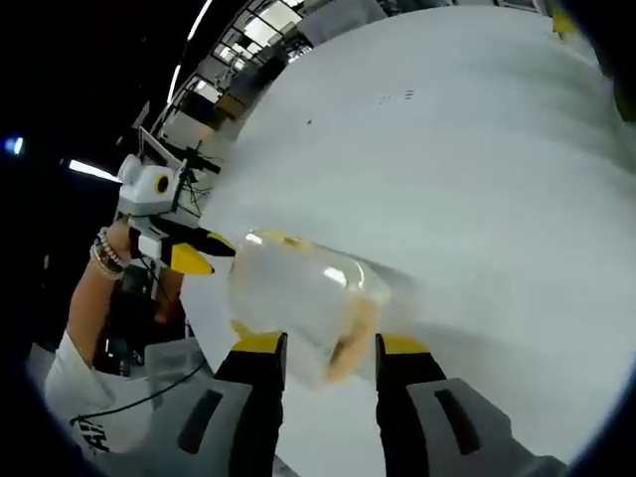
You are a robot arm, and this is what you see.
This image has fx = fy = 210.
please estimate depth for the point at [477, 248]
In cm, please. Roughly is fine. It's 15 cm away.
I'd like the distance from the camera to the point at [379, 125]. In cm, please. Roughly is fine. 26 cm.
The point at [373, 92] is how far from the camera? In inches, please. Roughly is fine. Approximately 12 in.
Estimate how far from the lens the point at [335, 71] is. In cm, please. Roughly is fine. Looks like 42 cm.
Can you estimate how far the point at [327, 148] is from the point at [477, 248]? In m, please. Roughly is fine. approx 0.27 m
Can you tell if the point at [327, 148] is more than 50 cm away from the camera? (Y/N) N
